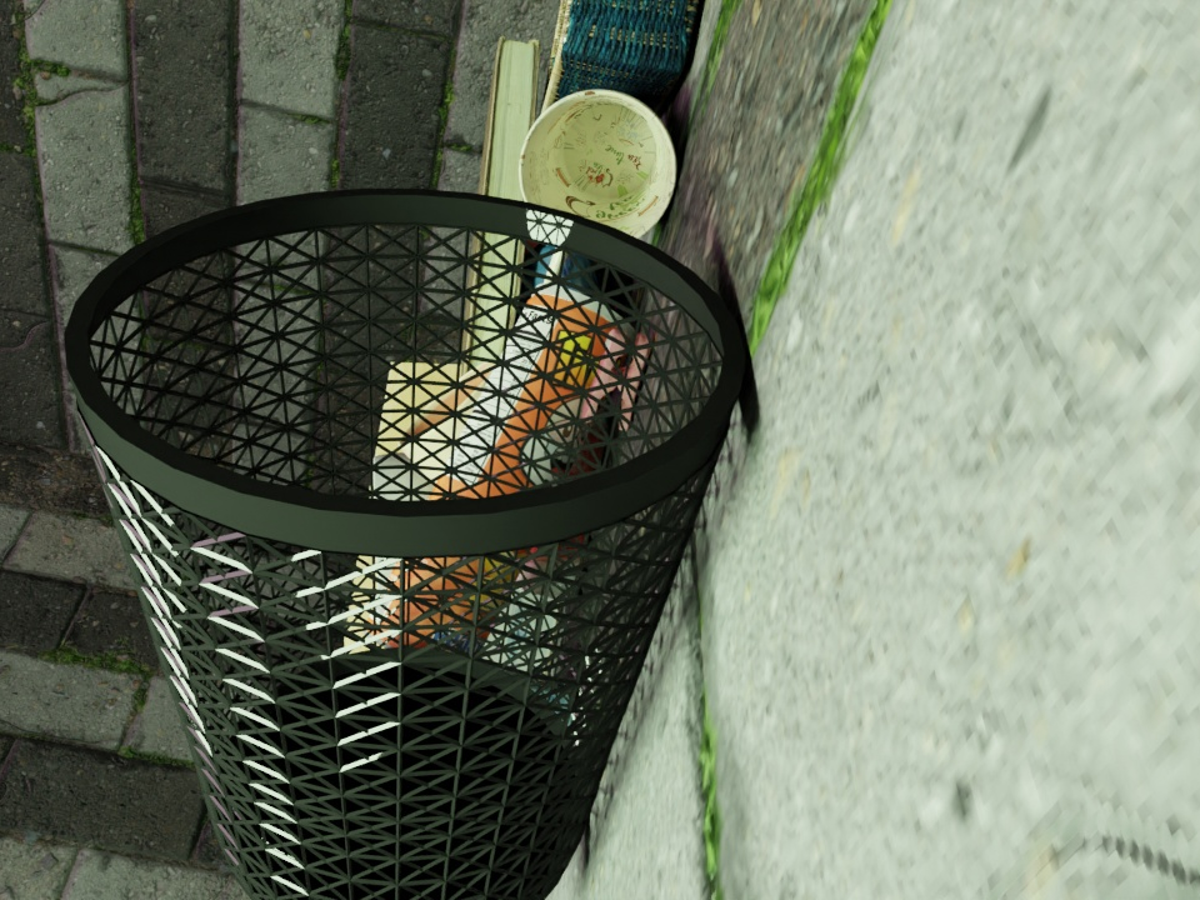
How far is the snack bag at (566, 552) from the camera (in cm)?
69.0
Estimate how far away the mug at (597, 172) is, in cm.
63.9
